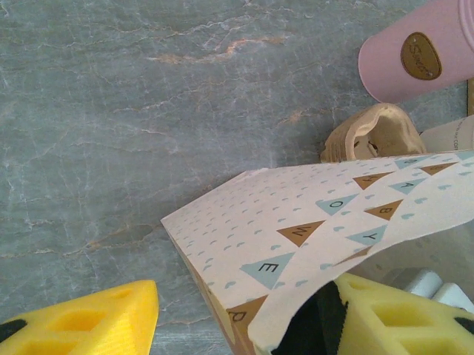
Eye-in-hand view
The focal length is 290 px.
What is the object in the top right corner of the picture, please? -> A pink cup-like container with a brown label.
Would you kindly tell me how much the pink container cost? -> I'm sorry, but the photo doesn't show what the pink container cost.
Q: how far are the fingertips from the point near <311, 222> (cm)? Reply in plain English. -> I estimate 4.2 cm.
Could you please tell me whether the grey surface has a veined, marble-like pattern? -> Yes, it does.
